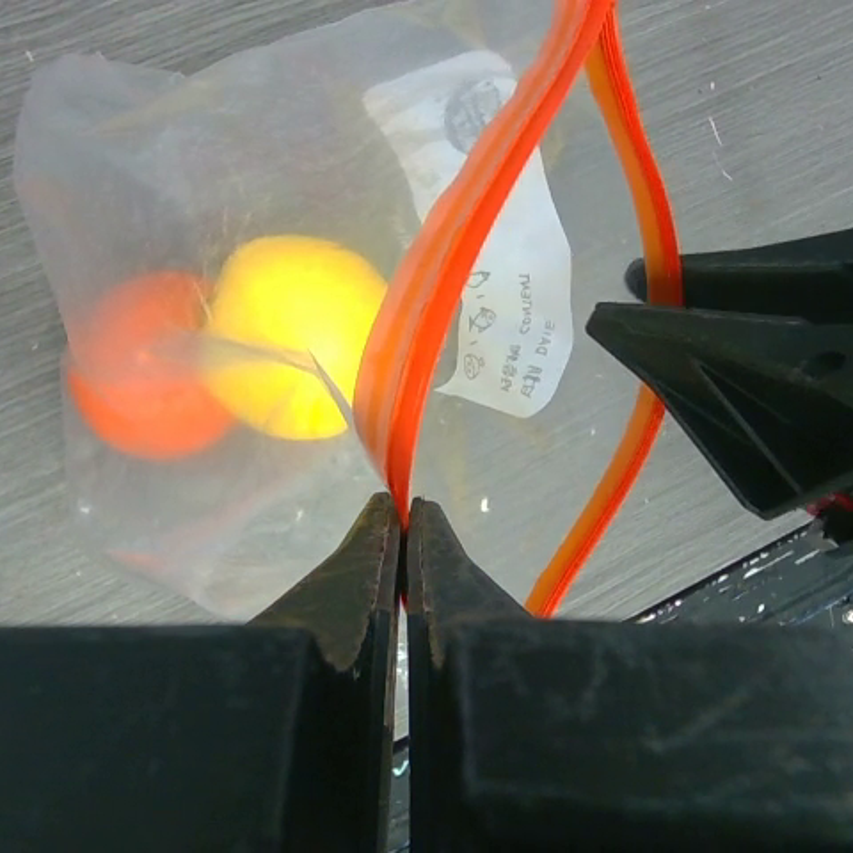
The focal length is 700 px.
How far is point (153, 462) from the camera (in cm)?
35.9
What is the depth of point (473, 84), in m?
0.368
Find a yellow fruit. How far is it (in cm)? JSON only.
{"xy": [304, 297], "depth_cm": 35.7}
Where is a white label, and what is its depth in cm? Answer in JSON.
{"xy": [434, 111], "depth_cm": 36.5}
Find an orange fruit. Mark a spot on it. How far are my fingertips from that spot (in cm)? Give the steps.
Where the fingertips would meet: pixel (398, 509), depth ≈ 14.9 cm
Orange fruit: pixel (150, 407), depth ≈ 35.1 cm
Forward = object depth - fingertip depth = 35.1 - 14.9 = 20.2 cm
Right of the fingertips ≈ -12.8 cm
Down from the fingertips ≈ -2.8 cm
Total distance = √(forward² + right² + down²) = √(20.2² + (-12.8)² + (-2.8)²) = 24.1 cm
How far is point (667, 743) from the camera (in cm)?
3.1
